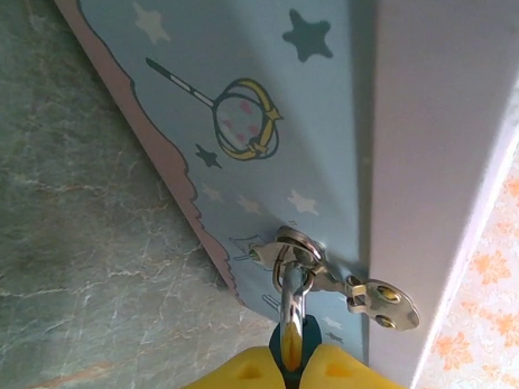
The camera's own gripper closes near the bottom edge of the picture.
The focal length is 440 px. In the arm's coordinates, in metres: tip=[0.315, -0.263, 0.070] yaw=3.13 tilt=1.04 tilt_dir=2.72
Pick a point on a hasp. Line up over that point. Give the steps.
Hasp: pixel (383, 304)
Spot straight below the gripper: (106, 261)
Offset right in the picture ≈ 0.024 m
Offset up in the picture ≈ 0.003 m
Picture right, in the arm's axes = (cos(yaw), sin(yaw)) = (cos(3.13), sin(3.13)) = (-1.000, 0.012)
Picture up, in the arm's axes = (-sin(yaw), cos(yaw)) = (-0.012, -1.000)
Move = offset right × picture right + offset up × picture up = 0.024 × (-1.000, 0.012) + 0.003 × (-0.012, -1.000) = (-0.024, -0.003) m
Target = tip + move = (0.315, -0.263) + (-0.024, -0.003) = (0.291, -0.266) m
Length of the move = √((-0.024)² + (-0.003)²) = 0.024 m
Lined up already (within 0.02 m)? 0.024 ≥ 0.02, so no
